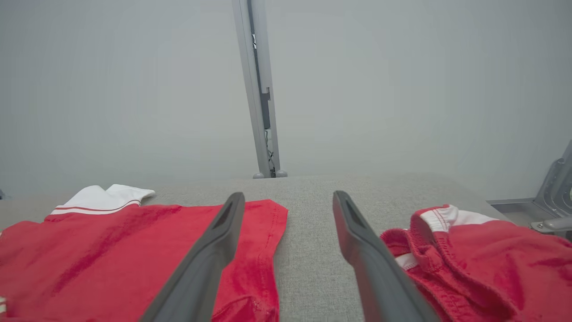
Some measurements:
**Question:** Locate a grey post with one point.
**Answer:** (259, 89)

